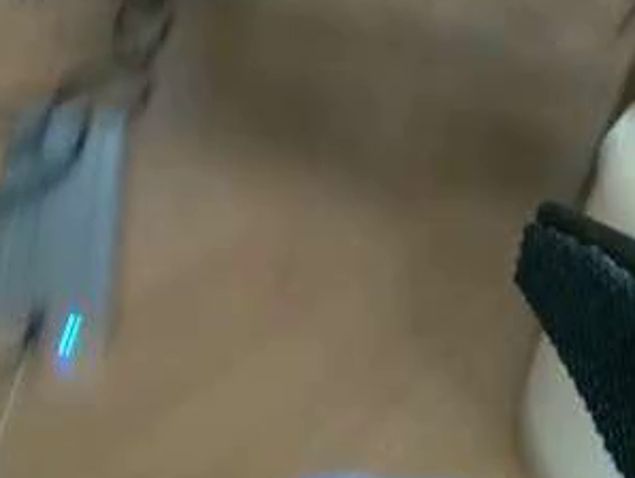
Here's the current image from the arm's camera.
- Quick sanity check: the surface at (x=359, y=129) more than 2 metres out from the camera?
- no
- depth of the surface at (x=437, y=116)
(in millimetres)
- 1121 millimetres or so.
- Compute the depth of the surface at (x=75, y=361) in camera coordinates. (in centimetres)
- Its depth is about 67.0 centimetres.
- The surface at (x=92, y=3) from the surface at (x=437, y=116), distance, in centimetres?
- My estimate is 57.7 centimetres.
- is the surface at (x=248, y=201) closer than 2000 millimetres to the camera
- yes
